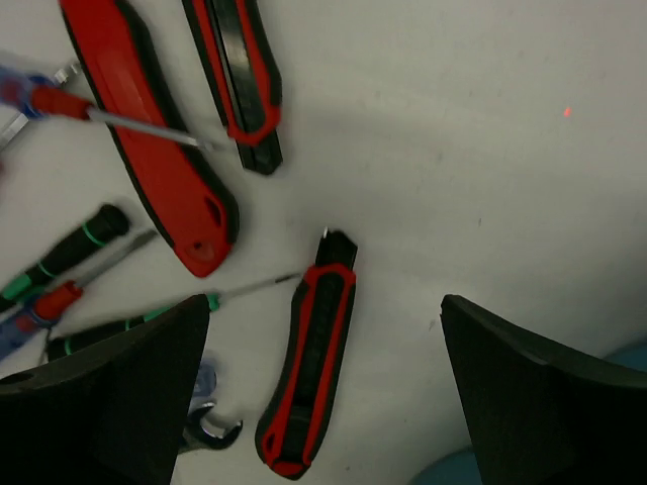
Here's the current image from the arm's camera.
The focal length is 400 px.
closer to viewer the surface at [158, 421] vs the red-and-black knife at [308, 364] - the surface at [158, 421]
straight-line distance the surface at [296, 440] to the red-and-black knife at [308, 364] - 4.9 cm
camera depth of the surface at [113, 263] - 21.7 cm
